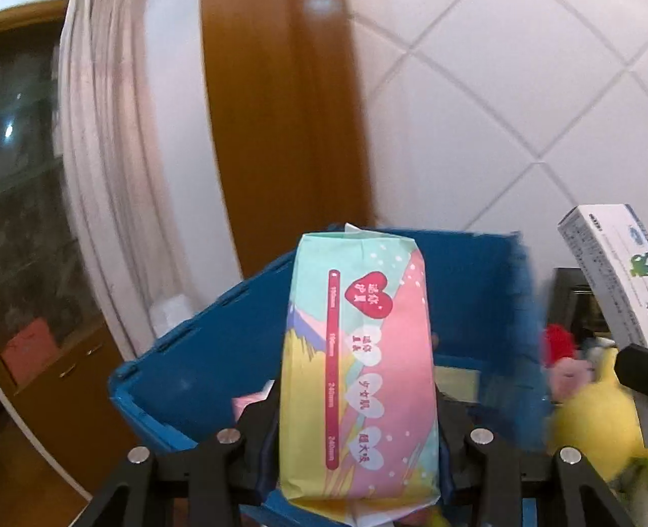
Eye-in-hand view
Could you check if point (x=293, y=195) is closer to the camera than 100 cm?
Answer: yes
does the open blue crate seen at (x=191, y=375) exceed 20 cm in distance from the camera
Answer: yes
Tell me if point (x=441, y=45) is beyond 20 cm from the camera.
Answer: yes
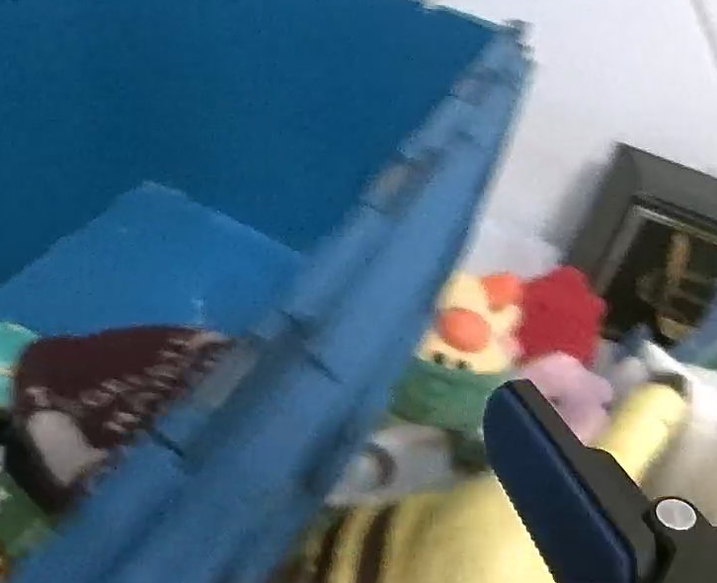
Could you check if the hat seen at (x=115, y=372) is closer to the camera than 100 cm?
Answer: yes
does point (x=345, y=387) exceed 40 cm in distance from the camera
Answer: no
Tell me if point (x=380, y=509) is beyond 20 cm from the camera.
Answer: yes
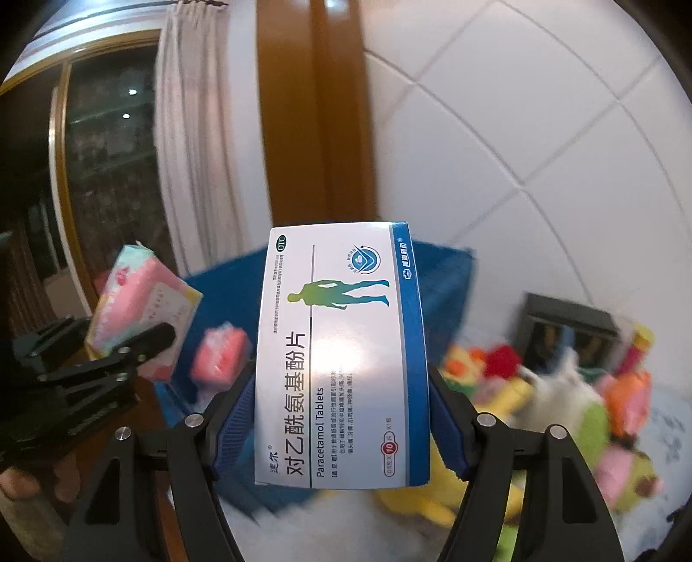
Could you check if point (x=502, y=172) is closer to the camera than 100 cm?
Answer: yes
does the blue crate seen at (x=446, y=281) exceed 86 cm in distance from the camera
Answer: no
Tell me if point (x=160, y=341) is beyond 20 cm from the camera.
Answer: no
